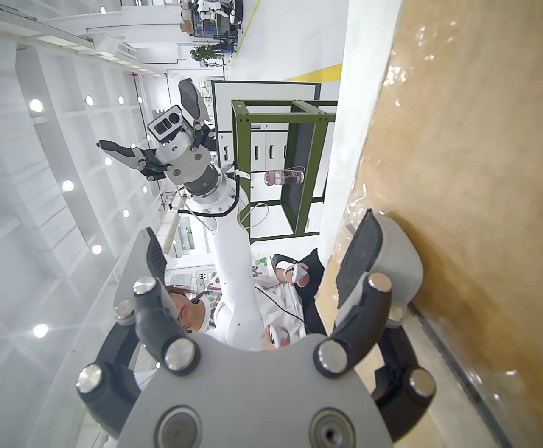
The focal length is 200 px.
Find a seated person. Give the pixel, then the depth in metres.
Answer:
(272, 293), 0.811 metres

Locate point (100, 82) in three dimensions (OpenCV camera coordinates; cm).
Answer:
(-434.1, -350.7, 504.7)

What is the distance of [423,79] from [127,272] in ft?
0.449

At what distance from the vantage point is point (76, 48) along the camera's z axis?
4.024 metres

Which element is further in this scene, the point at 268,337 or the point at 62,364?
the point at 62,364

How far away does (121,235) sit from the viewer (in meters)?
5.648

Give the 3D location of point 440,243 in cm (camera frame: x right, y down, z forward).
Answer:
(6.2, 1.0, 6.8)

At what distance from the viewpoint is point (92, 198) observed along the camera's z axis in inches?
185.61

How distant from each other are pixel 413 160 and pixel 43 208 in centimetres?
558.4

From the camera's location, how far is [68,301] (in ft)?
12.611

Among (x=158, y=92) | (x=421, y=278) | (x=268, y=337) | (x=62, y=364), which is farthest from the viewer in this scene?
(x=158, y=92)

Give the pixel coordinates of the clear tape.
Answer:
(449,343)

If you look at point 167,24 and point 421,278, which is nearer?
point 421,278

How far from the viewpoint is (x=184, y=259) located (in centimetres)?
618.3

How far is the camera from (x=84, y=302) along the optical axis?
4169 mm

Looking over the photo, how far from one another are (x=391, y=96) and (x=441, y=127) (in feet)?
0.089

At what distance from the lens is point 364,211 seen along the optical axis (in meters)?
0.110

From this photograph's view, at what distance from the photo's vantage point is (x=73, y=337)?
3768 mm

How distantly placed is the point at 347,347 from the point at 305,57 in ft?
7.662
